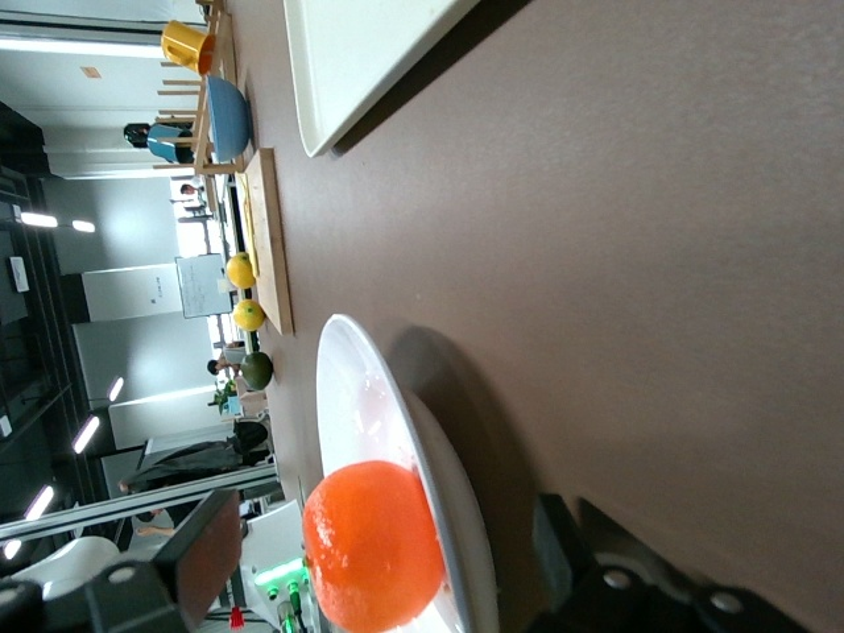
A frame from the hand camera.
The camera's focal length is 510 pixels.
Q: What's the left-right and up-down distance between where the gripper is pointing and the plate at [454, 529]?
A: 1.9 cm to the right, 0.2 cm down.
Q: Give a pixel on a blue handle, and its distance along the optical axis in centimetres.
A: I don't see any blue handle in this image.
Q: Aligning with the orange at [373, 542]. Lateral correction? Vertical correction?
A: 1.0 cm to the left, 3.5 cm down.
